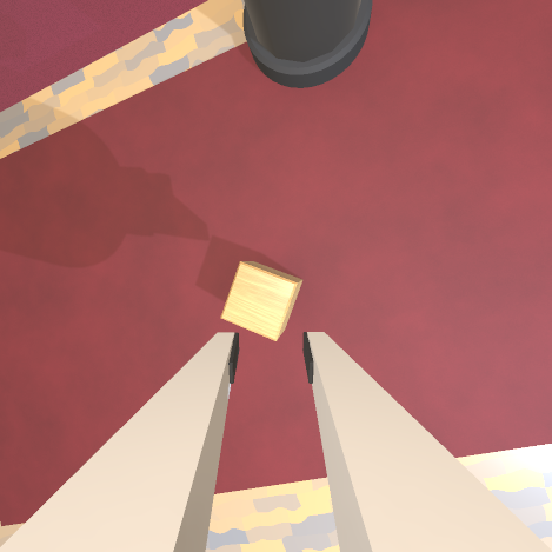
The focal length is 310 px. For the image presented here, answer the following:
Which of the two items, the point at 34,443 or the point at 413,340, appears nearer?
the point at 413,340

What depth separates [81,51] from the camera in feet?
4.186

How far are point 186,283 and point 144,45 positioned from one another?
0.674ft

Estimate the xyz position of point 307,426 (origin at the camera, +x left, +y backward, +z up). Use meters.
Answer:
(-0.024, -0.243, -0.114)

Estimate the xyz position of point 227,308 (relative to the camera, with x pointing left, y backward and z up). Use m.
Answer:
(0.032, -0.208, -0.022)

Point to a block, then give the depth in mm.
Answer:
(261, 299), 203 mm

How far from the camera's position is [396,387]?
0.755 feet

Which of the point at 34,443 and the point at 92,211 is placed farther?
the point at 34,443

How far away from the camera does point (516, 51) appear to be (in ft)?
0.680

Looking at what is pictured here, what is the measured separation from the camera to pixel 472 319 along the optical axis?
21.9cm

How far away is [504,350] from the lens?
0.217m

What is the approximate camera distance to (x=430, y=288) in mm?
223

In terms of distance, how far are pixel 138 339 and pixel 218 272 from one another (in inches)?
3.67

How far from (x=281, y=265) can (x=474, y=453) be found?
7.30 inches

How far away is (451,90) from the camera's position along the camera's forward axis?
0.705 feet

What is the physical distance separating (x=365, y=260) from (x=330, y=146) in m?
0.088

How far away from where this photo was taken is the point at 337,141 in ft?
0.754
